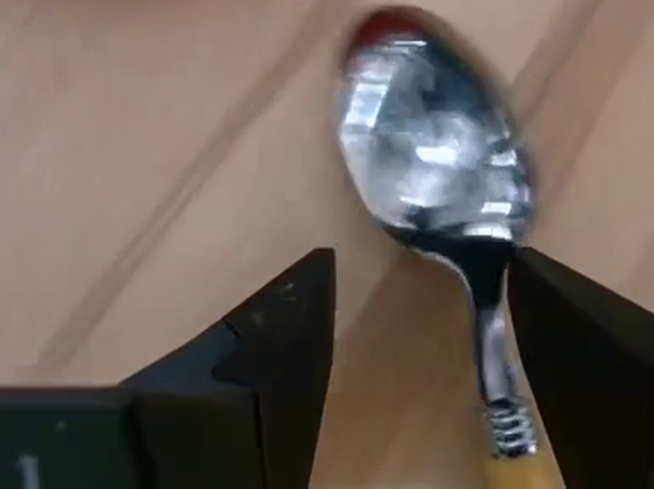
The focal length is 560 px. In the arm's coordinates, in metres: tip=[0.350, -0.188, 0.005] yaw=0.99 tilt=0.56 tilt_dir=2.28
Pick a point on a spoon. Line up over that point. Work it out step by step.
Spoon: pixel (438, 165)
Where the gripper would land: (414, 282)
Offset right in the picture ~ 0.003 m
Offset up in the picture ~ 0.023 m
Picture right, in the arm's axes = (cos(yaw), sin(yaw)) = (cos(0.99), sin(0.99)) = (0.549, 0.836)
Picture up, in the arm's axes = (-sin(yaw), cos(yaw)) = (-0.836, 0.549)
Move = offset right * picture right + offset up * picture up = 0.003 * (0.549, 0.836) + 0.023 * (-0.836, 0.549) = (-0.018, 0.015) m
New position = tip + move = (0.350, -0.188) + (-0.018, 0.015) = (0.332, -0.173) m
Length of the move = sqrt((-0.018)**2 + 0.015**2) = 0.023 m
Lined up before the move (within 0.02 m)? 0.023 >= 0.02, so no
